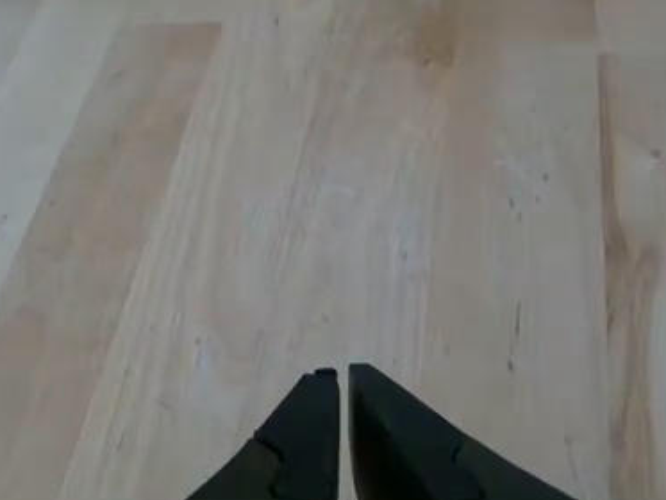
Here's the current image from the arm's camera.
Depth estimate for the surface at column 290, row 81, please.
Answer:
8.5 in
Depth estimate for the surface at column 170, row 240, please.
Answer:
7.3 in
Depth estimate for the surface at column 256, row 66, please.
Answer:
8.7 in
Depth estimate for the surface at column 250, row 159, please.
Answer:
7.8 in
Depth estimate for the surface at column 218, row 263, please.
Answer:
7.1 in
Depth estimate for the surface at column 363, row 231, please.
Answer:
7.1 in
